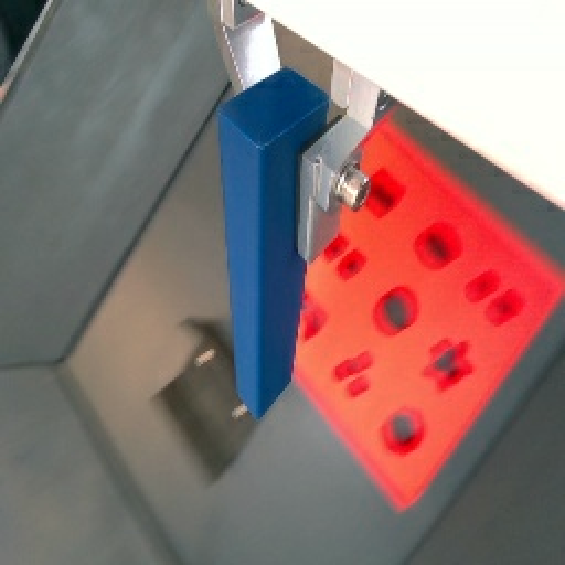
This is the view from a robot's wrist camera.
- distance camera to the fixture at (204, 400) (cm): 47.6
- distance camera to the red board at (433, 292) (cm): 36.3
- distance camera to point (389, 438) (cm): 36.8
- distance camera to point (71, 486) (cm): 48.3
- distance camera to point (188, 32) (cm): 48.1
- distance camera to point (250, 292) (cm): 14.6
